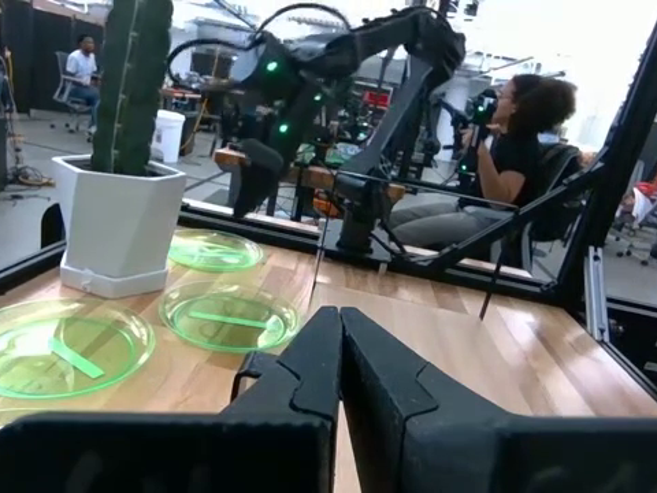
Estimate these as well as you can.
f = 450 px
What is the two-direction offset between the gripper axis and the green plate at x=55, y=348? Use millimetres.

left: 237 mm, then down: 165 mm

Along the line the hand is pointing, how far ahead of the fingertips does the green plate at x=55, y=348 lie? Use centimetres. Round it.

approximately 25 cm

